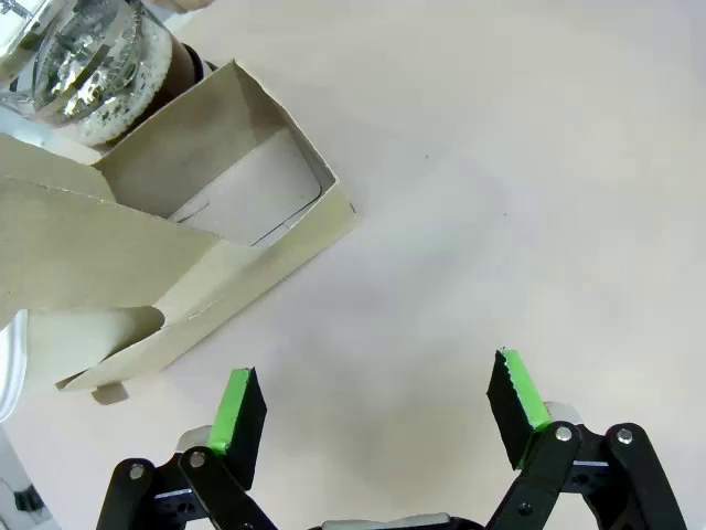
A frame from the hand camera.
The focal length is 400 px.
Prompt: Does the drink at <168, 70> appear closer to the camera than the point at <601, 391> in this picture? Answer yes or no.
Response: yes

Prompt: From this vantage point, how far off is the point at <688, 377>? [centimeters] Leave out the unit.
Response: 20.4

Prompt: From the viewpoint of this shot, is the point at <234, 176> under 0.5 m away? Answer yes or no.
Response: yes

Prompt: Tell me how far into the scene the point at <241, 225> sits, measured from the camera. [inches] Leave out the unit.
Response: 10.1

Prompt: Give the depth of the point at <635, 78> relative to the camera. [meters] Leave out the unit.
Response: 0.220

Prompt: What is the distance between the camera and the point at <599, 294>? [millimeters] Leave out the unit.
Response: 219

